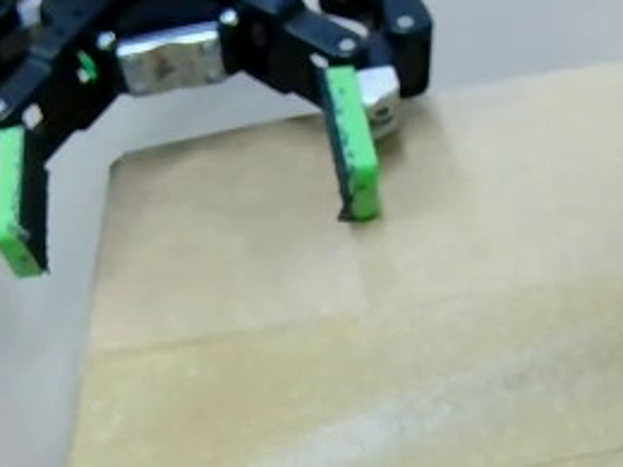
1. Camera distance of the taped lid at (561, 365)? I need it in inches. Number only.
7.0
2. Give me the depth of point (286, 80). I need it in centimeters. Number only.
26.1
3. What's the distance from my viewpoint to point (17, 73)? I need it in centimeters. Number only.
24.3
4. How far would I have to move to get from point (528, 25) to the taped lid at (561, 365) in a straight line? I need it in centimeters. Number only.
38.7
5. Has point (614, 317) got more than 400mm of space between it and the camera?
No
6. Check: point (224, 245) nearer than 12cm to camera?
No
